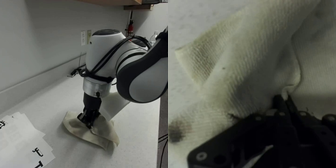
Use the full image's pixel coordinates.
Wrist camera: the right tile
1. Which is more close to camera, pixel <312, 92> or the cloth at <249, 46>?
the cloth at <249, 46>
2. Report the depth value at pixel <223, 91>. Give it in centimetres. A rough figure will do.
13 centimetres
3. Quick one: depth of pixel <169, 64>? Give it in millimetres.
156 millimetres
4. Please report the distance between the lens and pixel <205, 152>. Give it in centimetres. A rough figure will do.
9 centimetres
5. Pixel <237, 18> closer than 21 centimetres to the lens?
yep
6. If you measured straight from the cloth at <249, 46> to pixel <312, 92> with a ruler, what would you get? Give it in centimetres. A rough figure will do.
8 centimetres
